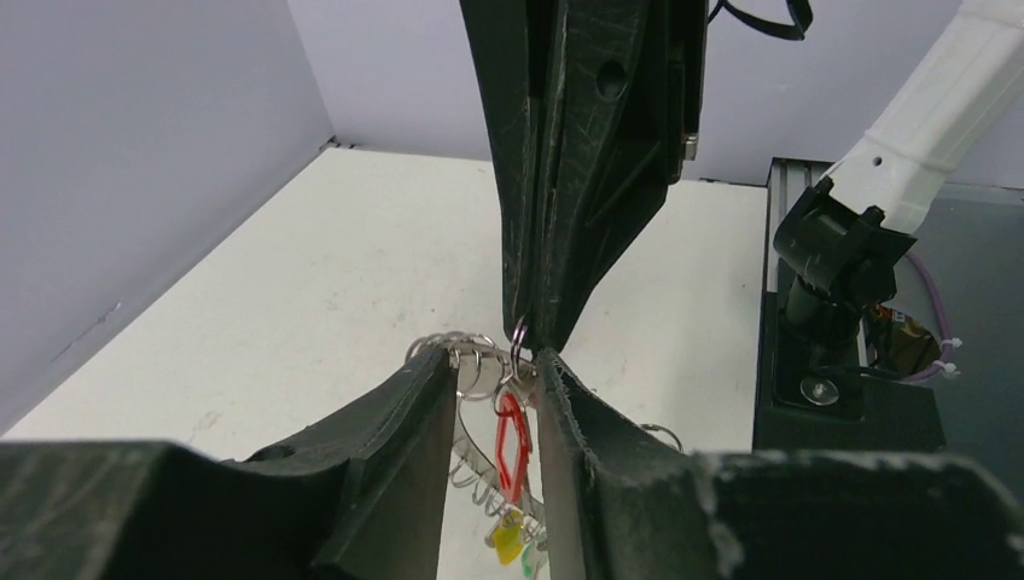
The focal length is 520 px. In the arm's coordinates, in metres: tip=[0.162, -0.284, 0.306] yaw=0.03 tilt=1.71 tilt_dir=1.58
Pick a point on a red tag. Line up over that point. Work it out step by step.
Red tag: pixel (510, 411)
Spot straight below the gripper: (499, 400)
Error right in the image ~ 0.003 m
Error up in the image ~ -0.002 m
Image right, in the arm's axes = (cos(yaw), sin(yaw)) = (cos(0.03), sin(0.03)) = (1.000, 0.030)
Image up, in the arm's axes = (-sin(yaw), cos(yaw)) = (-0.030, 1.000)
Move = error right * image right + error up * image up = 0.003 * (1.000, 0.030) + (-0.002) * (-0.030, 1.000) = (0.003, -0.002) m
New position = tip + move = (0.162, -0.284) + (0.003, -0.002) = (0.165, -0.286) m
Length of the move = sqrt(0.003**2 + (-0.002)**2) = 0.004 m
Already lined up (within 0.02 m)? 0.004 < 0.02, so yes
